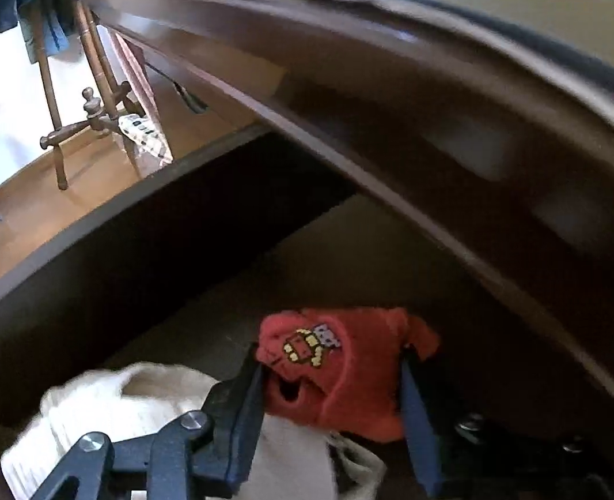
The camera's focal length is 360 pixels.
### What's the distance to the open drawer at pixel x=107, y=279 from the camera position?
Approx. 113 millimetres

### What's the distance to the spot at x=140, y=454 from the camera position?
Approx. 65 millimetres

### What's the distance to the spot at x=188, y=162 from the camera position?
Approx. 112 millimetres

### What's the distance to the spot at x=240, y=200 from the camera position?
Approx. 137 millimetres

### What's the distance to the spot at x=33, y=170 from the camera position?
Approx. 1229 millimetres

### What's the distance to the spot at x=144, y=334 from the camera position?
Approx. 148 millimetres

